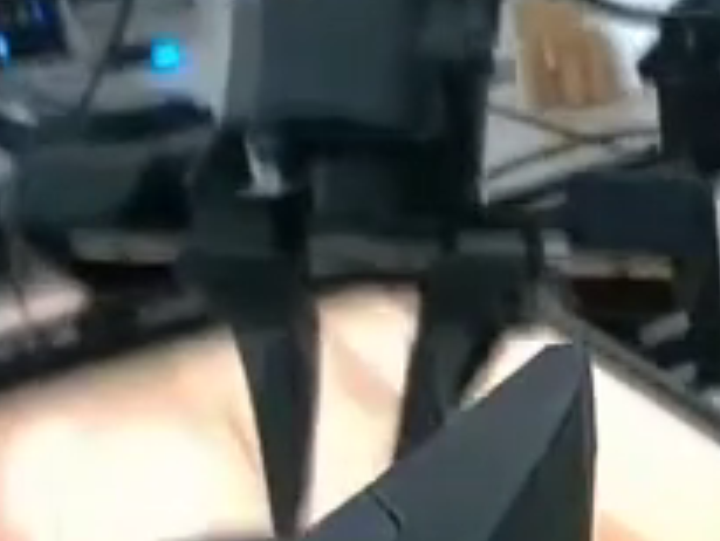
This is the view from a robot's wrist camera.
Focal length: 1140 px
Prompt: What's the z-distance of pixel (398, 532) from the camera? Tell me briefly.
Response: Seen from the camera, pixel (398, 532) lies at a depth of 7.2 cm.

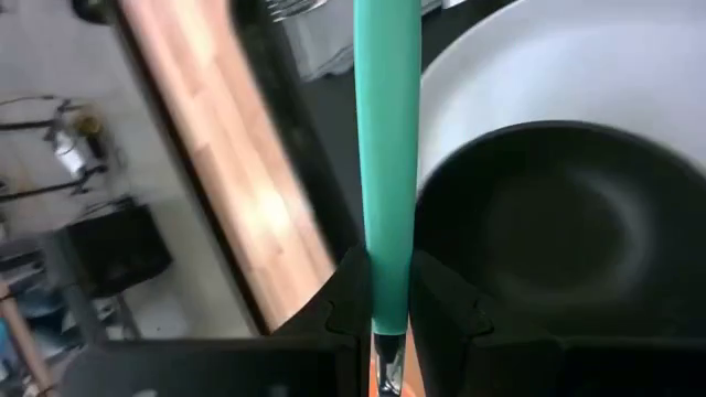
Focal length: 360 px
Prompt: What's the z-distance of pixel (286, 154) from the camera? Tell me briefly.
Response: Seen from the camera, pixel (286, 154) lies at a depth of 34.6 cm.

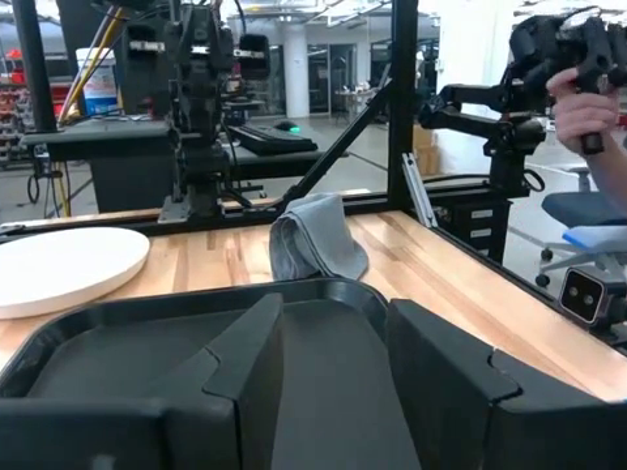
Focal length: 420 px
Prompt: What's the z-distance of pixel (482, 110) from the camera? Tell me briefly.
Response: Seen from the camera, pixel (482, 110) lies at a depth of 103.4 cm.

